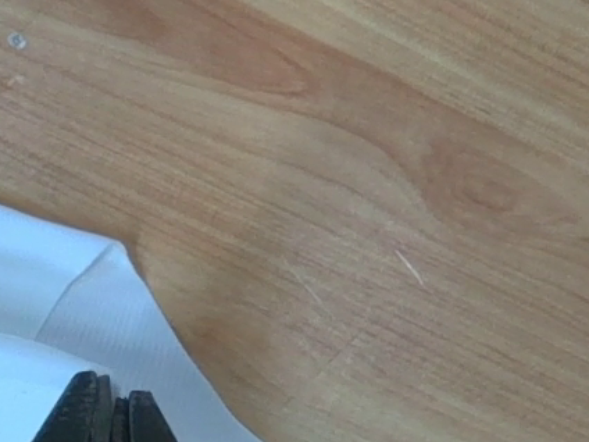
[request] What's the distance from my viewpoint to the point at (359, 89)? Tell me briefly.
[reply] Estimated at 16.5 cm.
[request] Is the point at (89, 91) out past 7.2 cm from the camera?
[reply] yes
[request] Not the pixel distance, the real one: how far is the point at (317, 117) from the point at (89, 91)? Tell me briefly.
[reply] The distance is about 4.1 cm.
[request] the depth at the point at (338, 81)? Tell me briefly.
[reply] Around 16.4 cm.
[request] Q: distance between the point at (338, 81) and the point at (359, 89)? Tell me briefly.
[reply] My estimate is 0.4 cm.
[request] So how far away from us is the point at (29, 225) in this picture? Tell me briefly.
[reply] Roughly 15.9 cm from the viewpoint.
[request] Estimate the camera's range to the point at (310, 77). Tell me briefly.
[reply] Around 16.3 cm.
